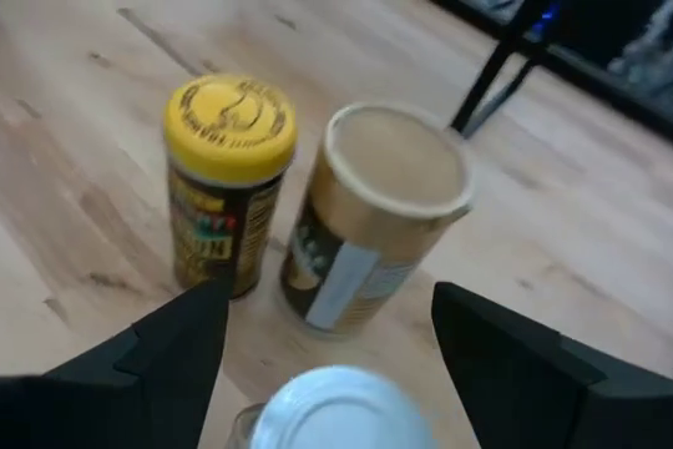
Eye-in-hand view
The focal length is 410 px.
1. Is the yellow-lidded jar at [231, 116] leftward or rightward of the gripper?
left
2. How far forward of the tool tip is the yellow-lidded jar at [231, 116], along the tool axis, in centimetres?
about 5.3 cm
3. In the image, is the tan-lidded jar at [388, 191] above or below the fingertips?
above
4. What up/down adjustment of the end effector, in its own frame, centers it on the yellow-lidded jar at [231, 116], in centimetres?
4.2 cm up
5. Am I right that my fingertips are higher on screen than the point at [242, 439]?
yes
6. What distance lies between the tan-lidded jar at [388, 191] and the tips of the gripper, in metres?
about 0.045 m
